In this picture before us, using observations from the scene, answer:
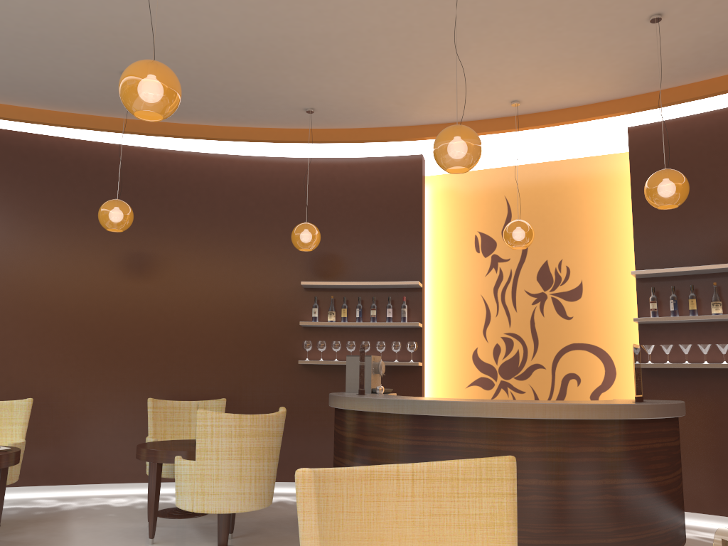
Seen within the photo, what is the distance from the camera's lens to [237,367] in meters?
7.04

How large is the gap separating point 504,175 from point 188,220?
3.79m

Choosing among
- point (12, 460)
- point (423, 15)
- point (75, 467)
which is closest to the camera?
point (12, 460)

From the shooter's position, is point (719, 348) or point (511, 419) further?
point (719, 348)

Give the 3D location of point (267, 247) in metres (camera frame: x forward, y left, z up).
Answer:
(7.28, 1.11, 0.30)

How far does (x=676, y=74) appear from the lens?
5.72m

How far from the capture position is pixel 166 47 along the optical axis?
17.7 ft

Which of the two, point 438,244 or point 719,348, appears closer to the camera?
point 719,348

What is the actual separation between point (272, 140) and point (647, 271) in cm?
414

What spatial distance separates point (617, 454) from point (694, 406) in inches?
82.3

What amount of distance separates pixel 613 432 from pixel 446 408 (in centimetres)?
111

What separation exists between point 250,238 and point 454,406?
12.8 ft

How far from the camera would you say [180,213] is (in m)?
7.20

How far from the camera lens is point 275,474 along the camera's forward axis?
445 cm

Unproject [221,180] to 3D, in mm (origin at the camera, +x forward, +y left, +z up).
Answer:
(7348, 1661, 1073)

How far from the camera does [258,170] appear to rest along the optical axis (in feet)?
24.4

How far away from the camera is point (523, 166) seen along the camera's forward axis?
759cm

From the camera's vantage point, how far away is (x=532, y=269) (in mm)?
7346

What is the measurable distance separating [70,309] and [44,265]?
538 millimetres

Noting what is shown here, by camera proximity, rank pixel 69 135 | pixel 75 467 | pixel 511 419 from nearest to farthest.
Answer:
pixel 511 419, pixel 75 467, pixel 69 135

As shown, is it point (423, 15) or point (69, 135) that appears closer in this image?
point (423, 15)

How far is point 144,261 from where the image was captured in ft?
23.0

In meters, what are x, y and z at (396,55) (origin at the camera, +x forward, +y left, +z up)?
(5.47, -0.28, 1.88)
